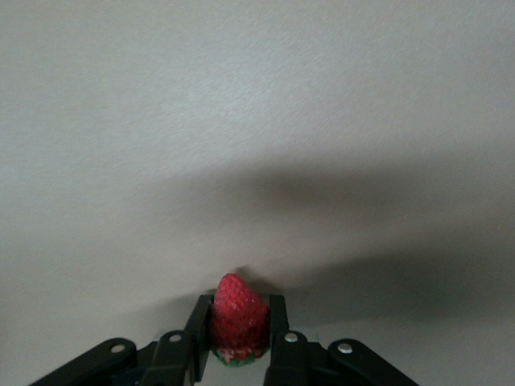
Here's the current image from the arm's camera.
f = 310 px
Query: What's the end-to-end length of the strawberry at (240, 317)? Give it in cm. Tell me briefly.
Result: Estimated 3.8 cm.
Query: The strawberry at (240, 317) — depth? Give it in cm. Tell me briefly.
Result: Maybe 13.7 cm.
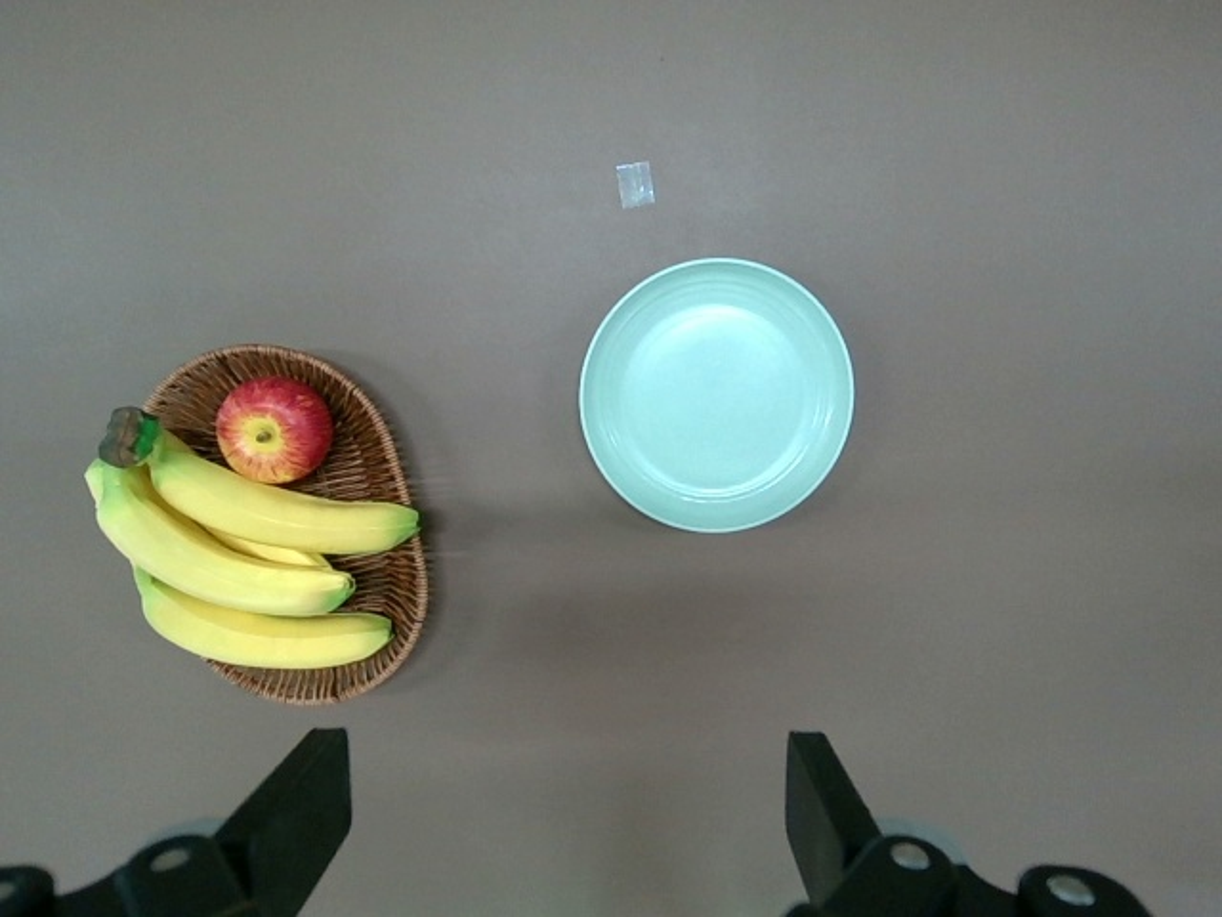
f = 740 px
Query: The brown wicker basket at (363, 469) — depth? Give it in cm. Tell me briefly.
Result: Maybe 56.5 cm.
